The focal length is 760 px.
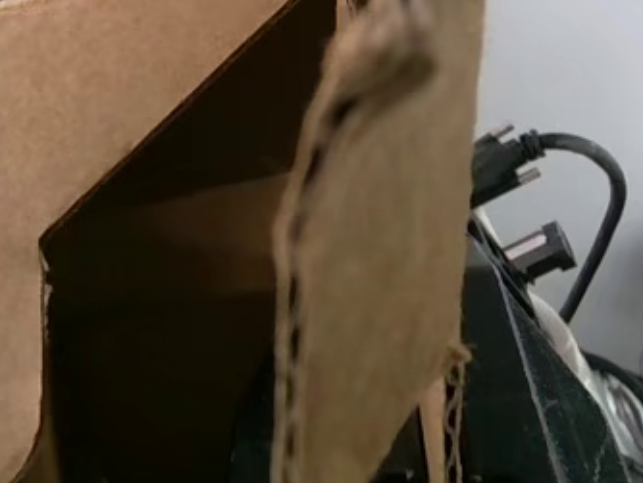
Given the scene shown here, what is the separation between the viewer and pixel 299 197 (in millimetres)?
54

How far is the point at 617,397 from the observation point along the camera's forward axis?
30.4 centimetres

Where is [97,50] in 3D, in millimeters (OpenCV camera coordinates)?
(-18, -15, 59)

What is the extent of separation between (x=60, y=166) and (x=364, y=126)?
0.024 meters

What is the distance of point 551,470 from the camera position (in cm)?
6.3

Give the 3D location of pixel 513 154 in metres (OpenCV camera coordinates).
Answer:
(0.062, -0.028, 0.245)

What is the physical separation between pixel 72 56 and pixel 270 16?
16mm

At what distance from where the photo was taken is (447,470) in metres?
0.069

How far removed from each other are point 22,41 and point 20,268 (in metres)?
0.018

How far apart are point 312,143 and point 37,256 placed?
0.077 ft

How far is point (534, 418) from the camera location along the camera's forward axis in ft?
0.221

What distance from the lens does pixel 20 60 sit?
0.059 metres

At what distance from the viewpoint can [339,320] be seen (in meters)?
0.059

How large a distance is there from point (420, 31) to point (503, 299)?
0.108 feet

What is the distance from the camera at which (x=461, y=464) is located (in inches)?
2.66

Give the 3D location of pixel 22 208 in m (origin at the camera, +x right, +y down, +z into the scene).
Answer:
(-0.023, -0.003, 0.059)

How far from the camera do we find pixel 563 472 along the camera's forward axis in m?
0.065

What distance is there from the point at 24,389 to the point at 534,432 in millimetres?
42
